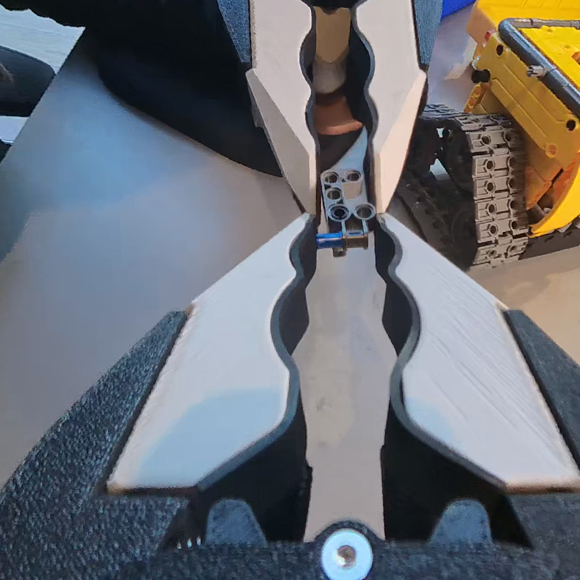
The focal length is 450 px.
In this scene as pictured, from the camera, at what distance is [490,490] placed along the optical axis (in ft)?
0.201

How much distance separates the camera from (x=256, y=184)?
294mm

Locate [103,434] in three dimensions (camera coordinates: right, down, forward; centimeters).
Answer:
(-2.7, 2.2, 7.6)

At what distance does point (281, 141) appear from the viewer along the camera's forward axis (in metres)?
0.168

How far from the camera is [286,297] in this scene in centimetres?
10.0

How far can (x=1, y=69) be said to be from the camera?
0.845 ft

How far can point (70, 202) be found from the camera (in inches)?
10.52

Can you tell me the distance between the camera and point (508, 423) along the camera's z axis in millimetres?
69

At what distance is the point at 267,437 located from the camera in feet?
0.234

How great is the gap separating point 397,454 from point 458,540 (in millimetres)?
22

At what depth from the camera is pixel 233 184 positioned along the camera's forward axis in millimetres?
291

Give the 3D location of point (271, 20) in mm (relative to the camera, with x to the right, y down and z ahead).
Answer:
(-6, -109, 179)

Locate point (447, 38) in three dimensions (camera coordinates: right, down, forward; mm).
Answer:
(171, -269, 447)
